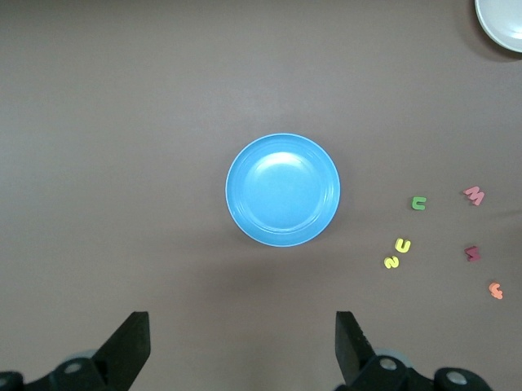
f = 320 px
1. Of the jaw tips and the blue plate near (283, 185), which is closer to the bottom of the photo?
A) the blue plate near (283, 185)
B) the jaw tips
B
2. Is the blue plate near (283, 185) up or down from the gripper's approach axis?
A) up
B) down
A
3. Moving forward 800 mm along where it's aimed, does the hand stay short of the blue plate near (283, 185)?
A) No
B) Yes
A
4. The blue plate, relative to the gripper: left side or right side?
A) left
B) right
B
